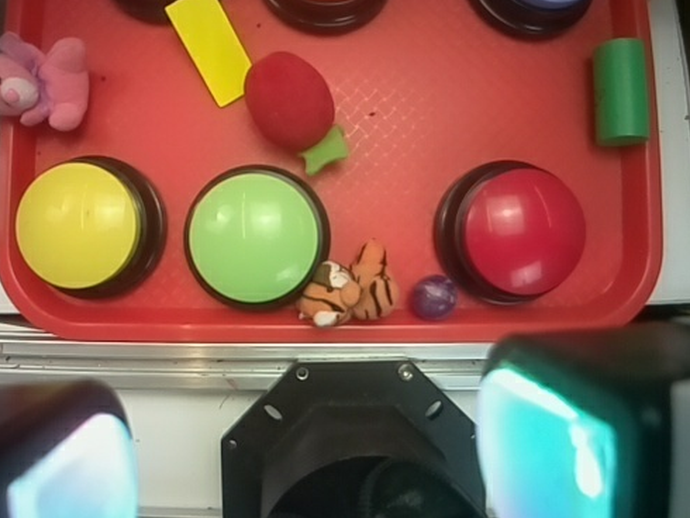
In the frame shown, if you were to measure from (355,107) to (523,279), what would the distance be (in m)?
0.143

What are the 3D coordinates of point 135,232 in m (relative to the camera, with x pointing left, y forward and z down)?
(0.117, 0.252, -0.014)

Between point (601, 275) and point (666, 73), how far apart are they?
15.4cm

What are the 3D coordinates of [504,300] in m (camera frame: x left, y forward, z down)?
(-0.096, 0.285, 0.025)

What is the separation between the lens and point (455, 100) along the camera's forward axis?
0.963 ft

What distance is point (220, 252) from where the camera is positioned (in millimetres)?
248

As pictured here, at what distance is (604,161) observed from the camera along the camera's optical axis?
0.997 ft

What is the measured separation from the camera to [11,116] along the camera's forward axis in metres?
0.257

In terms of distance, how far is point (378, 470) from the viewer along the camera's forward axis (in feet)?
0.649

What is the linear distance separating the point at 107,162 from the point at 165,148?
0.036 meters

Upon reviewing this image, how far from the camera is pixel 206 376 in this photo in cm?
27.8

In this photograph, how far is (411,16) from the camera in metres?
0.292

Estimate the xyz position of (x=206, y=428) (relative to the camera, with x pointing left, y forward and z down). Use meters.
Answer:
(0.084, 0.279, 0.104)

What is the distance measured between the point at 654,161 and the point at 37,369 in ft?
1.340

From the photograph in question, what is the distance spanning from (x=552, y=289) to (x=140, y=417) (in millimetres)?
259

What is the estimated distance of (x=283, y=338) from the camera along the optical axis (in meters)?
0.275

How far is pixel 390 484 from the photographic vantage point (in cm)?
19.8

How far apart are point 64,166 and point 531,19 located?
11.55 inches
